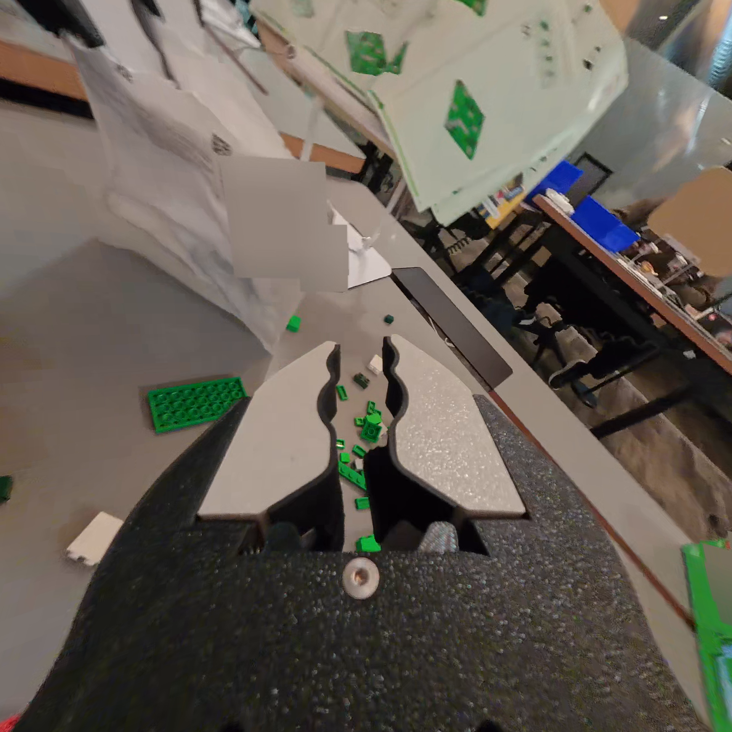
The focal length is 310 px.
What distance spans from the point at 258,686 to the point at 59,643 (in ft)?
0.598

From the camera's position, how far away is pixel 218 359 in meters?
0.265

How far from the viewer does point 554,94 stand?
297 mm

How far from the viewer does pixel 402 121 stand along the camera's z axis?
0.284 metres

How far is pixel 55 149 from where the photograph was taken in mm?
311

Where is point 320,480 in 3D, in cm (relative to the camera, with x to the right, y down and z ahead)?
(-1.0, 2.6, 7.0)

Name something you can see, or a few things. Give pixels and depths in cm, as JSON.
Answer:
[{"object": "bag", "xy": [166, 166], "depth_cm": 17.9}, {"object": "open booklet", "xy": [495, 79], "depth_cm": 28.2}]

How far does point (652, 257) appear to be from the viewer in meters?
1.507

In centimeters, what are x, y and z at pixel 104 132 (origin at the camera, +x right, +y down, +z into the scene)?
(-15.6, -13.9, 18.3)

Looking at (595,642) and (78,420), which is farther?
(78,420)

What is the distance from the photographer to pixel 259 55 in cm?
73.4

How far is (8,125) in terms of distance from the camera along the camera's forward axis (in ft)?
0.984

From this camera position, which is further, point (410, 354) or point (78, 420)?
point (78, 420)

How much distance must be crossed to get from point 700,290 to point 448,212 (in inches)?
78.46

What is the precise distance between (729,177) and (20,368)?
69.19 inches

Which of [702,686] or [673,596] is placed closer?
[702,686]

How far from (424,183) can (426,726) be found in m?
0.358

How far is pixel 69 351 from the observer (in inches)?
8.36
